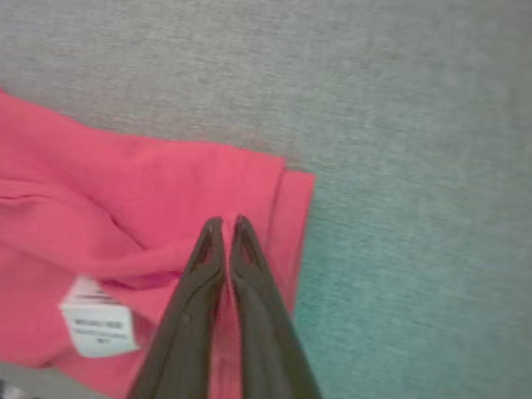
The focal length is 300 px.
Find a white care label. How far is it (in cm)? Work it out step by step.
Pixel: (99, 324)
Opposite edges: (84, 276), (111, 356)
Apparent size = sqrt((111 - 84)^2 + (356 - 276)^2) = 84 px
Actual size ≈ 3.3 cm
Depth = focal length * actual size / apparent size = 300 * 3.3 / 84 = 11.8 cm
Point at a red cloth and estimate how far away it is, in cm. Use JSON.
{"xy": [44, 202], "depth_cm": 12.8}
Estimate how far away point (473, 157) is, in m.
0.113
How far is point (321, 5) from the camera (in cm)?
12.6
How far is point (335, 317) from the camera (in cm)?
12.2
